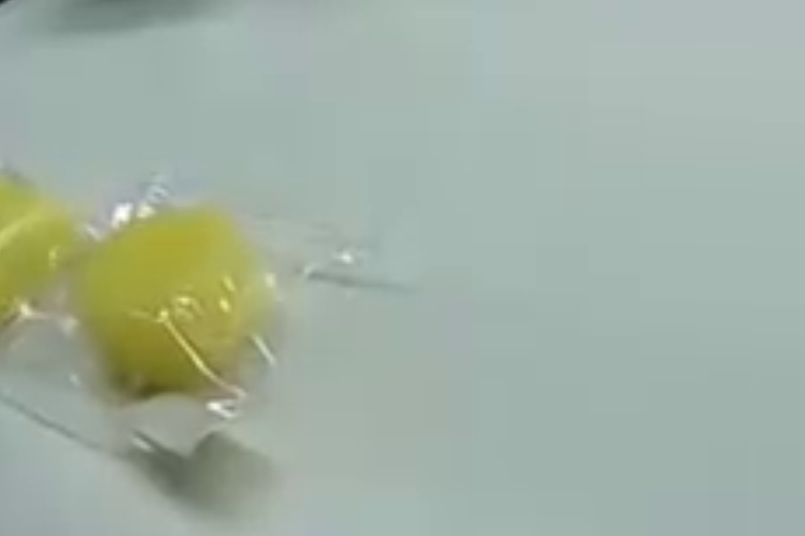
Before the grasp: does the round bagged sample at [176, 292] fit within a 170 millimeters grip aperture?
Yes.

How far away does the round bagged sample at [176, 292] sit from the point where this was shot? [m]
Around 0.280 meters.

